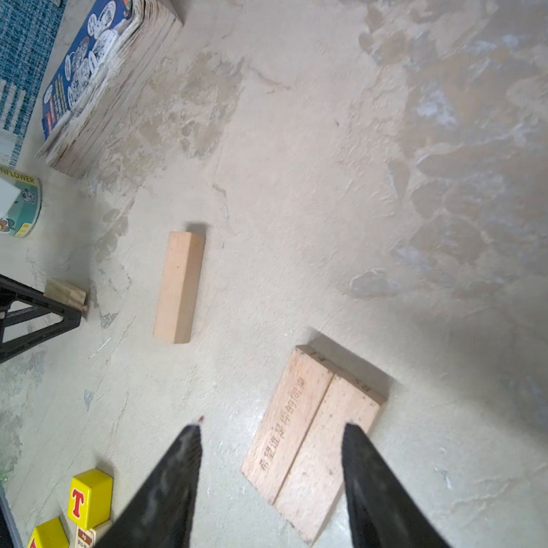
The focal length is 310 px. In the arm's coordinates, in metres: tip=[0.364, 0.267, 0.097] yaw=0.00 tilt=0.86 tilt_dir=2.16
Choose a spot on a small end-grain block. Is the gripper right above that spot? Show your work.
Small end-grain block: pixel (350, 402)
Where the gripper would land: (341, 409)
Offset right in the image ≈ 0.005 m
Offset up in the image ≈ 0.003 m
Image right, in the arm's axes = (cos(yaw), sin(yaw)) = (cos(0.00), sin(0.00)) = (1.000, 0.000)
Image up, in the arm's axes = (-sin(yaw), cos(yaw)) = (0.000, 1.000)
Move = offset right × image right + offset up × image up = 0.005 × (1.000, 0.000) + 0.003 × (0.000, 1.000) = (0.005, 0.003) m
Target = tip + move = (0.364, 0.267) + (0.005, 0.003) = (0.369, 0.270) m
Length of the move = √(0.005² + 0.003²) = 0.006 m
Lined up (within 0.02 m)? 0.006 < 0.02, so yes
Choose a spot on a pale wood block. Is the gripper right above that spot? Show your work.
Pale wood block: pixel (174, 318)
Where the gripper would land: (341, 409)
Offset right in the image ≈ -0.120 m
Offset up in the image ≈ 0.045 m
Image right, in the arm's axes = (cos(yaw), sin(yaw)) = (cos(0.00), sin(0.00)) = (1.000, 0.000)
Image up, in the arm's axes = (-sin(yaw), cos(yaw)) = (0.000, 1.000)
Move = offset right × image right + offset up × image up = -0.120 × (1.000, 0.000) + 0.045 × (0.000, 1.000) = (-0.120, 0.045) m
Target = tip + move = (0.364, 0.267) + (-0.120, 0.045) = (0.244, 0.312) m
Length of the move = √((-0.120)² + 0.045²) = 0.128 m
Lined up (within 0.02 m)? 0.128 ≥ 0.02, so no
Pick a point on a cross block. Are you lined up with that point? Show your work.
Cross block: pixel (89, 512)
Where the gripper would land: (341, 409)
Offset right in the image ≈ -0.206 m
Offset up in the image ≈ -0.089 m
Image right, in the arm's axes = (cos(yaw), sin(yaw)) = (cos(0.00), sin(0.00)) = (1.000, 0.000)
Image up, in the arm's axes = (-sin(yaw), cos(yaw)) = (0.000, 1.000)
Move = offset right × image right + offset up × image up = -0.206 × (1.000, 0.000) + (-0.089) × (0.000, 1.000) = (-0.206, -0.089) m
Target = tip + move = (0.364, 0.267) + (-0.206, -0.089) = (0.158, 0.178) m
Length of the move = √((-0.206)² + (-0.089)²) = 0.224 m
Lined up (within 0.02 m)? 0.224 ≥ 0.02, so no
